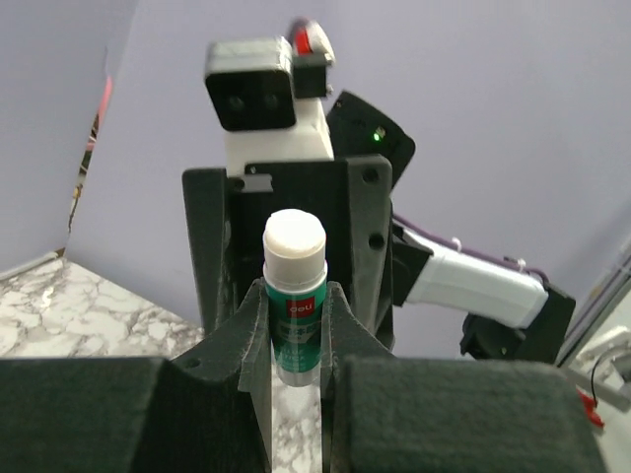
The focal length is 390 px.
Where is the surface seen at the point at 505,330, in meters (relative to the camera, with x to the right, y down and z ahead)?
(0.215, 0.103, 0.443)

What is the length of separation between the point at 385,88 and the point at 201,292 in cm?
62.5

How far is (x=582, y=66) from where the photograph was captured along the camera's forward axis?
25.34 inches

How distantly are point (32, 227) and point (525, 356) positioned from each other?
888 mm

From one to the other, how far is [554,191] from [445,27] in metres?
0.356

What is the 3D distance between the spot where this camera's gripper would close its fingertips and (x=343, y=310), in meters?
0.040

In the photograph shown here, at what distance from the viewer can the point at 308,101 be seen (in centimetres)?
20.1

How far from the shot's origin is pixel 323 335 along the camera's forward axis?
9.4 cm

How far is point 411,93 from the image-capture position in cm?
69.2

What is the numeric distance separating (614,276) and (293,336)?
832 mm

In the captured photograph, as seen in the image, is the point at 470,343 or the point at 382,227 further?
the point at 470,343

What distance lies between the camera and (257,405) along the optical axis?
0.244ft

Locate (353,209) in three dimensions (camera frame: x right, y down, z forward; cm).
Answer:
(1.7, -1.5, 18.7)

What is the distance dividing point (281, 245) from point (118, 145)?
0.834m

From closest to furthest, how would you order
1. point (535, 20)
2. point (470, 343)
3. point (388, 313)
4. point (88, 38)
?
1. point (388, 313)
2. point (470, 343)
3. point (535, 20)
4. point (88, 38)

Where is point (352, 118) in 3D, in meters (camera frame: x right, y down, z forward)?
(0.023, -0.084, 0.264)

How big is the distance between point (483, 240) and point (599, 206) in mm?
213

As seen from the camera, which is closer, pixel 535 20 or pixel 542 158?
pixel 535 20

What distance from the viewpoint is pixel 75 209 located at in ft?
2.827

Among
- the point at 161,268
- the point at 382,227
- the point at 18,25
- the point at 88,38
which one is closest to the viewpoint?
the point at 382,227

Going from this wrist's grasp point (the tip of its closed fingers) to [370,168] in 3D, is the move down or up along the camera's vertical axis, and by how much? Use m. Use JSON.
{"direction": "up", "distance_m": 0.054}

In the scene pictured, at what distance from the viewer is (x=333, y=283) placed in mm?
143

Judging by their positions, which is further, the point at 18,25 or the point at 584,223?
the point at 584,223

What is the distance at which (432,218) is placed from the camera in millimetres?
754

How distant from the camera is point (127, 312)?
0.779 metres

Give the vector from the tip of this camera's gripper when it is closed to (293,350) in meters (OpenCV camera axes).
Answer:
(-0.002, 0.019, -0.015)

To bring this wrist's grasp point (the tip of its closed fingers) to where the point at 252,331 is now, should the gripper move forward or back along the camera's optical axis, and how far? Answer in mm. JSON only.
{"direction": "back", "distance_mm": 54}
